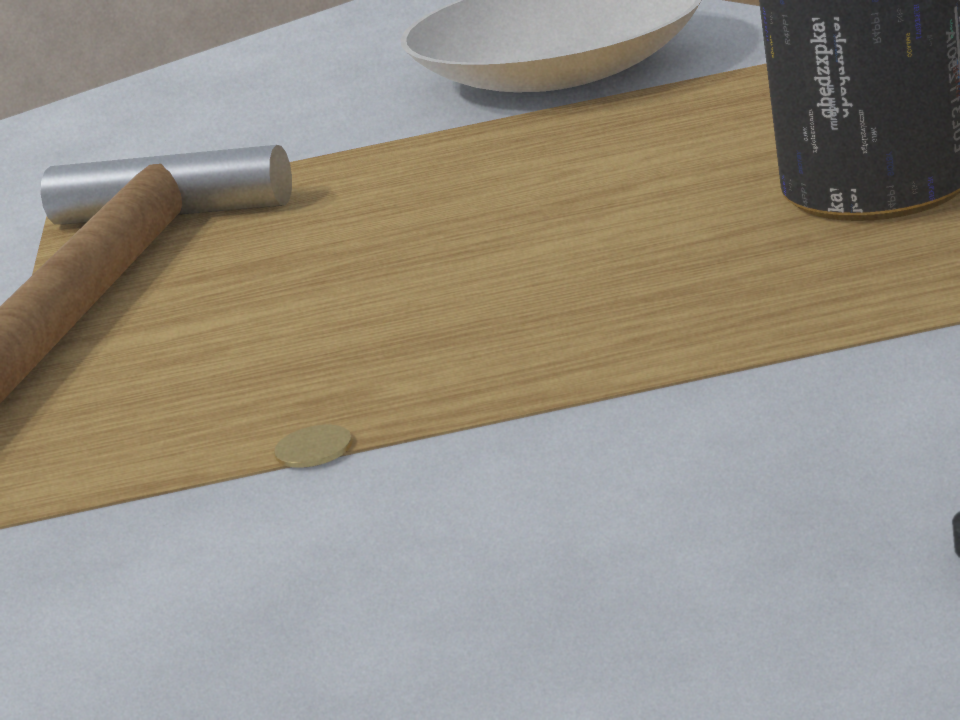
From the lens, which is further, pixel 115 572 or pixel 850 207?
pixel 850 207

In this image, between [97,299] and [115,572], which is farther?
[97,299]

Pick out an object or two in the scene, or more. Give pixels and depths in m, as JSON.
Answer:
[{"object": "coin", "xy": [313, 446], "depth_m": 0.626}]

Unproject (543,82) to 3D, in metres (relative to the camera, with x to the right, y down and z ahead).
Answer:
(0.030, -0.130, 0.907)

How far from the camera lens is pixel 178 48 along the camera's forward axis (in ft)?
10.840

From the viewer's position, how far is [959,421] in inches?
22.56

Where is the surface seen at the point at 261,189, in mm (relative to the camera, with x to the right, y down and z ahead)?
(-95, -74, 838)

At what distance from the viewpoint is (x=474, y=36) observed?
1001 millimetres

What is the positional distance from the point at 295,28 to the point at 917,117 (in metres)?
0.523

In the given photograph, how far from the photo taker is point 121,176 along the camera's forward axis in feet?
2.805

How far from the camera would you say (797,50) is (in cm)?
70.1

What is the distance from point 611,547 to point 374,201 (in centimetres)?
32.7

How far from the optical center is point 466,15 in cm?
100.7

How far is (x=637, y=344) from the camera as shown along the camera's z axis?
2.158ft

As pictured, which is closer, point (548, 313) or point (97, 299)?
point (548, 313)

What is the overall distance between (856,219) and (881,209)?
0.037 feet

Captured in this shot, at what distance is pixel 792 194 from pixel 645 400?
15.2cm

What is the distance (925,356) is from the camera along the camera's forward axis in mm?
615
